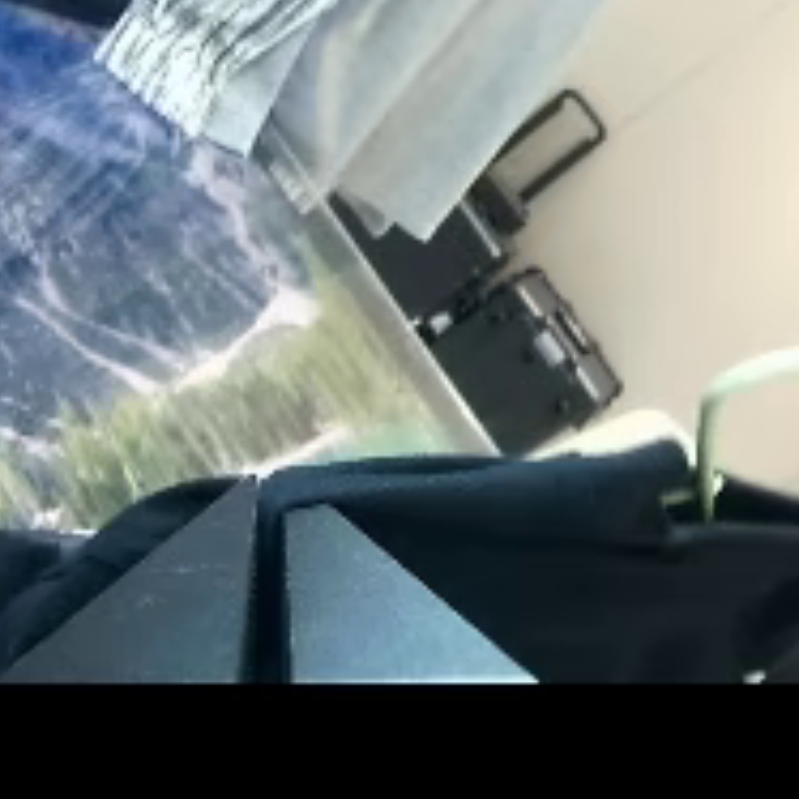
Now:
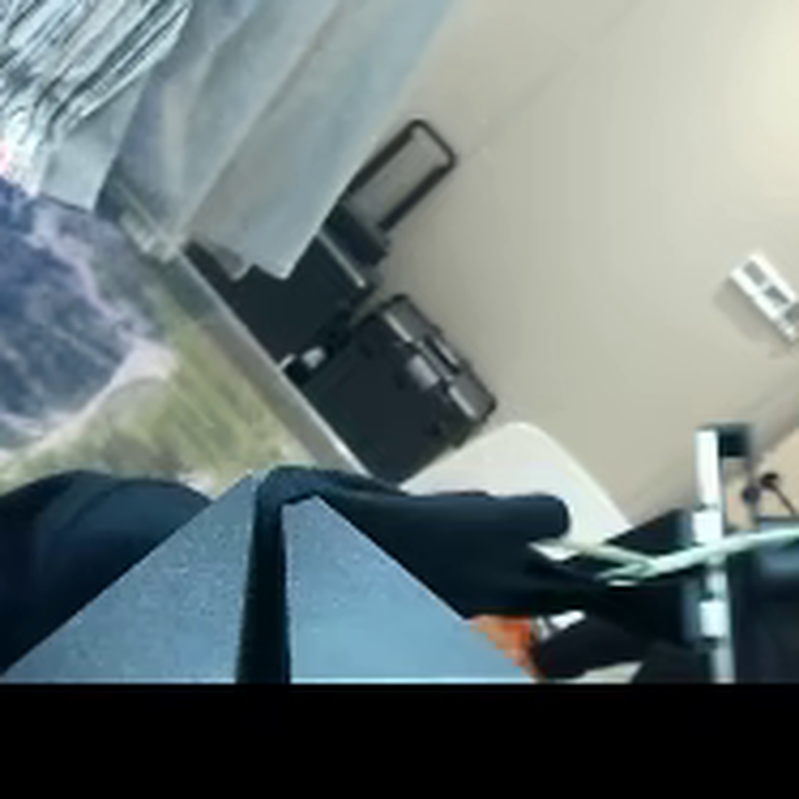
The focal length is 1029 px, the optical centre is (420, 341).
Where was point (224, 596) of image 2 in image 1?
on the gripper
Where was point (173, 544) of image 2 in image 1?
on the gripper
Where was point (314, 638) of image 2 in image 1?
on the gripper
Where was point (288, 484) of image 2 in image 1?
on the gripper
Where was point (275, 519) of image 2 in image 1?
on the gripper
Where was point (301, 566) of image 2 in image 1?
on the gripper
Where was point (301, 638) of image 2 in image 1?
on the gripper
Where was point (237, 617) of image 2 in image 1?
on the gripper
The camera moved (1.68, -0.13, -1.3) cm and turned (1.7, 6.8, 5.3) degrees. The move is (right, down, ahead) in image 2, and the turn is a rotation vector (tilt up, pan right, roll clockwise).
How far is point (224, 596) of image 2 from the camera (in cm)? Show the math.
Same point in image 1: it moves with the camera, so can't triangulate
Depth: about 11.7 cm
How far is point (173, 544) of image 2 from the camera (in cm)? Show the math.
Same point in image 1: it moves with the camera, so can't triangulate
Depth: about 13.1 cm
